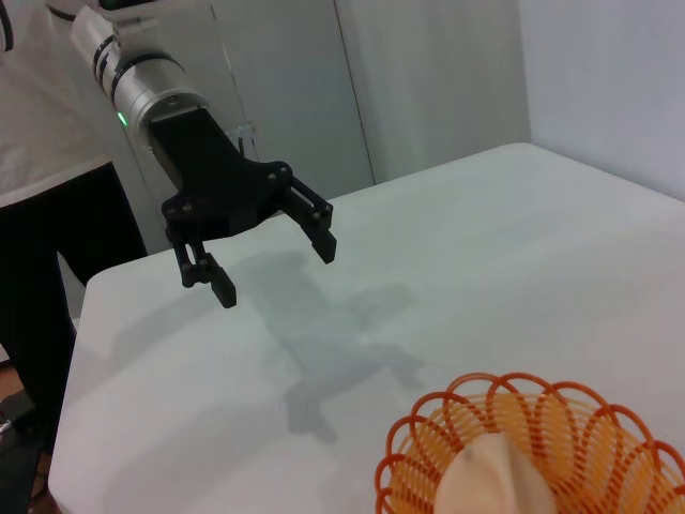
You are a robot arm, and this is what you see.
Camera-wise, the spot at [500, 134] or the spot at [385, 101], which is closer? The spot at [500, 134]
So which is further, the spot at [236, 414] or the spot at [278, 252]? The spot at [278, 252]
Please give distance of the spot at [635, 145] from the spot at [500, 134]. Approximately 38.3 cm
